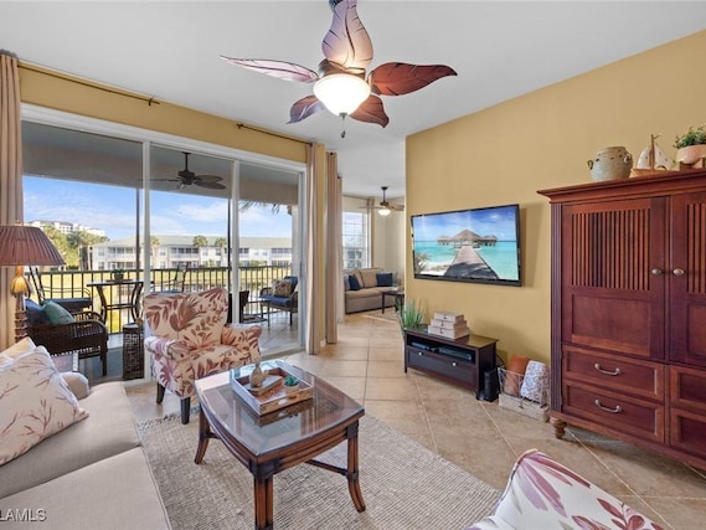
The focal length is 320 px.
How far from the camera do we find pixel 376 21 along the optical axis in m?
1.97

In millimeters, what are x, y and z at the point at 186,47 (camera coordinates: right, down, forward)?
(-1161, -1519, 2283)

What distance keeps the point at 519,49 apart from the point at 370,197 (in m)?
6.05

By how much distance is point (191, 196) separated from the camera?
3494mm

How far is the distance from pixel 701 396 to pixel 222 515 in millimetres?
2476

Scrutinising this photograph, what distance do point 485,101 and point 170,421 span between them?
378 centimetres

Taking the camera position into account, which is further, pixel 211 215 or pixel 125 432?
pixel 211 215

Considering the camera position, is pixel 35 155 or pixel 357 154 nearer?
pixel 35 155

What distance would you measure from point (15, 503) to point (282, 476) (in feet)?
3.64

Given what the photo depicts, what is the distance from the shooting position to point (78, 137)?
2883mm

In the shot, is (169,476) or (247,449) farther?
(169,476)

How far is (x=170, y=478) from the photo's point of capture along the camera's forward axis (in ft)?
5.87

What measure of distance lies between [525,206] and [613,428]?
5.90 ft

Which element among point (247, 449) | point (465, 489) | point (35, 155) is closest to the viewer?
point (247, 449)

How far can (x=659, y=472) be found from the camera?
72.2 inches

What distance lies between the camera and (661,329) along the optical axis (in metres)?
1.78

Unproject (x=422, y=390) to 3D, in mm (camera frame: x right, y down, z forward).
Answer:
(646, 1159, 2985)

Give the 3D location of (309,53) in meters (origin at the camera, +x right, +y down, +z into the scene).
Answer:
(-0.31, -1.52, 2.33)

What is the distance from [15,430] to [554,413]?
2841 millimetres

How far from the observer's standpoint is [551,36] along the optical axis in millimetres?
2114

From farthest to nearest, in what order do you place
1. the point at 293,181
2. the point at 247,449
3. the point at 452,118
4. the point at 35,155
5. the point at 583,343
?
the point at 293,181 > the point at 452,118 > the point at 35,155 > the point at 583,343 > the point at 247,449

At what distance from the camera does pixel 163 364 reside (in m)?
2.47

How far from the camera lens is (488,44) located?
2.19 m
